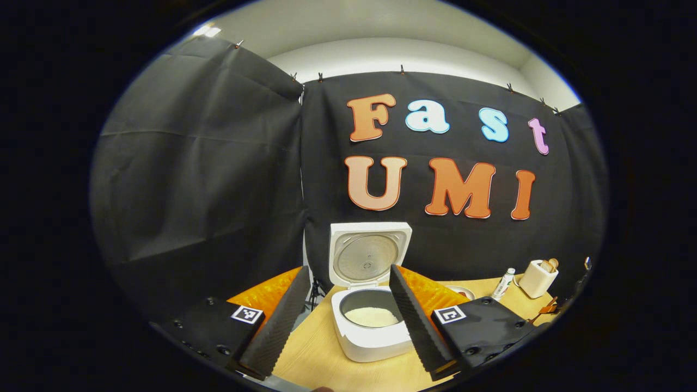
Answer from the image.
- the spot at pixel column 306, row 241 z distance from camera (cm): 109.7
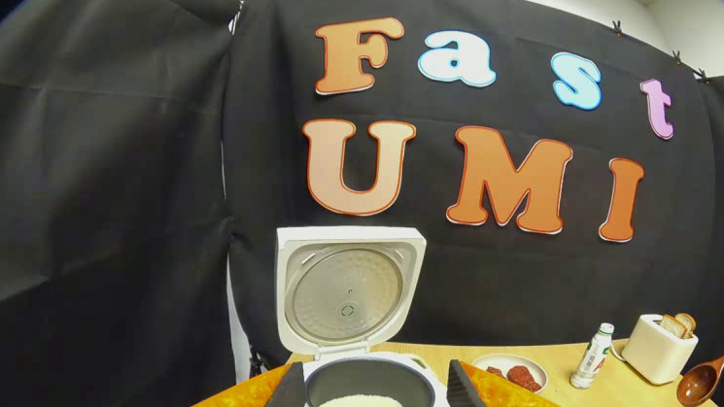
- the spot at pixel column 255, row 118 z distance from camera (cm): 95.5
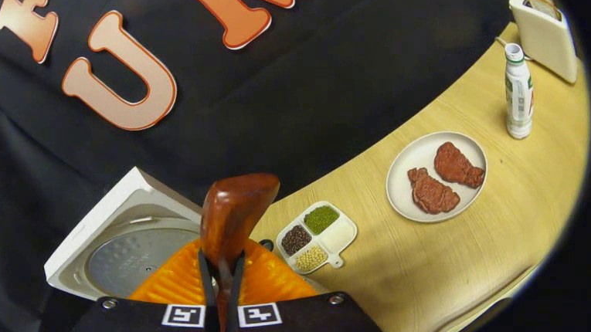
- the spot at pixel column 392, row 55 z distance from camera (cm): 53.1
